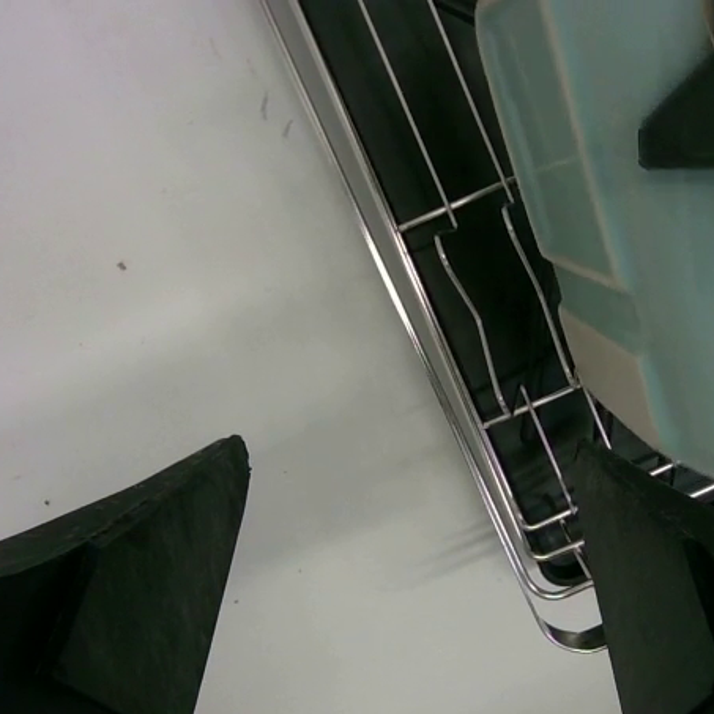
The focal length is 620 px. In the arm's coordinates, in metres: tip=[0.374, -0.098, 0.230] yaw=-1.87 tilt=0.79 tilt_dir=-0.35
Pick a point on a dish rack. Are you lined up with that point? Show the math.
Dish rack: at (388, 70)
Going straight down, the gripper lands at: (408, 381)
Error right in the picture ≈ -0.008 m
Error up in the picture ≈ 0.164 m
Picture right, in the arm's axes = (cos(yaw), sin(yaw)) = (cos(-1.87), sin(-1.87)) = (-0.295, -0.956)
Picture up, in the arm's axes = (-sin(yaw), cos(yaw)) = (0.956, -0.295)
Move = error right × picture right + error up × picture up = -0.008 × (-0.295, -0.956) + 0.164 × (0.956, -0.295) = (0.159, -0.041) m
Goal = tip + move = (0.374, -0.098) + (0.159, -0.041) = (0.533, -0.139) m
Distance to move = √(0.159² + (-0.041)²) = 0.164 m
Lined up (within 0.02 m)? 0.164 ≥ 0.02, so no
